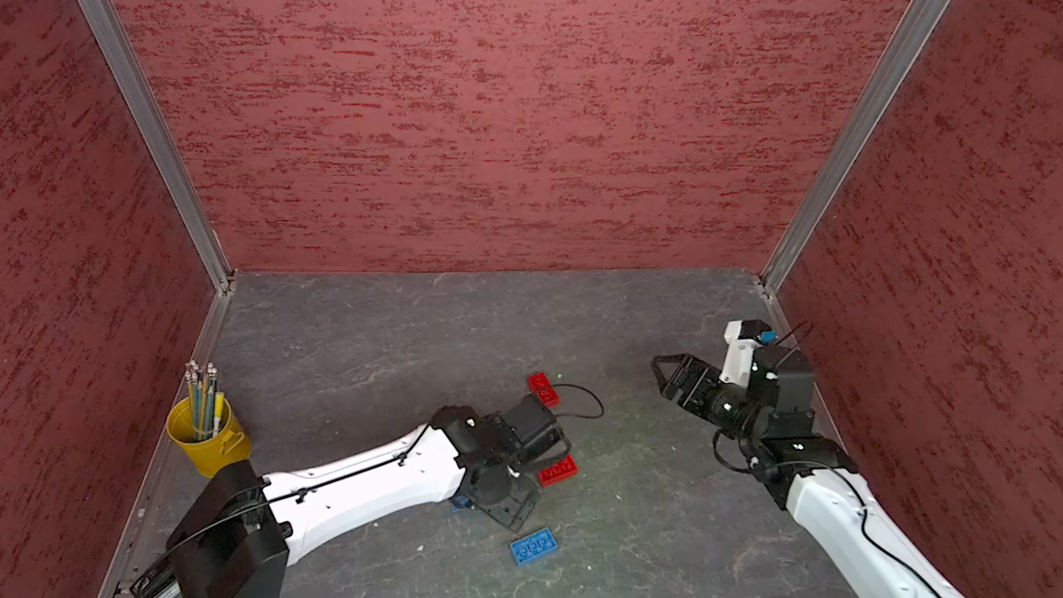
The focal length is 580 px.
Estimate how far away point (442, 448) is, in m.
0.552
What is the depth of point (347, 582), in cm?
83.9
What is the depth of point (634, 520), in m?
0.903
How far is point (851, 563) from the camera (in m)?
0.507
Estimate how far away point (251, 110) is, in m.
0.972
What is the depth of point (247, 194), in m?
1.115
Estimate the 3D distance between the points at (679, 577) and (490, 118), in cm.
78.5
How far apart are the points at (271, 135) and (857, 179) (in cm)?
103.9
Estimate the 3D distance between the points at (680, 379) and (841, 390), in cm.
49.8
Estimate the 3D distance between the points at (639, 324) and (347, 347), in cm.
58.5
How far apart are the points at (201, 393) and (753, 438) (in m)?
0.752
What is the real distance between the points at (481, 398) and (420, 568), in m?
0.311
